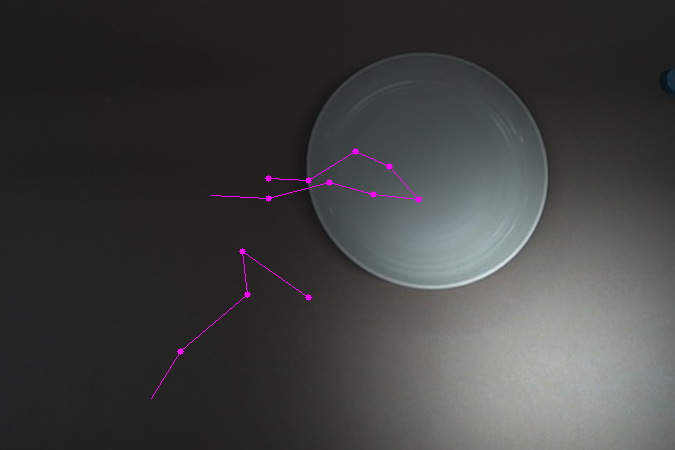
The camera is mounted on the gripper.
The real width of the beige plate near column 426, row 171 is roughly 20.0 cm.
